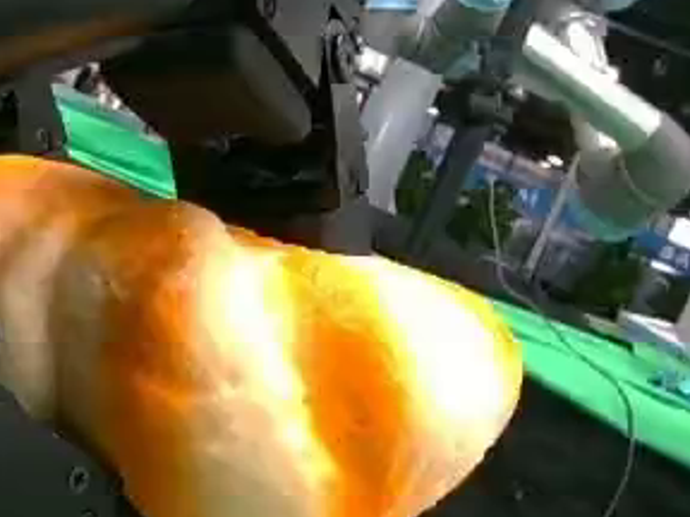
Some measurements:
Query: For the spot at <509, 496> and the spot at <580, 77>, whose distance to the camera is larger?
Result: spot at <580, 77>
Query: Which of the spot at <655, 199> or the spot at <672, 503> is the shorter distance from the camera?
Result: spot at <672, 503>
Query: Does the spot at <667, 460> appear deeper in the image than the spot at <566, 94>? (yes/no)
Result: no
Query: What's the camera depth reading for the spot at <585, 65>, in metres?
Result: 1.46
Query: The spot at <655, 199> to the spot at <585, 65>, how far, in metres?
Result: 0.24
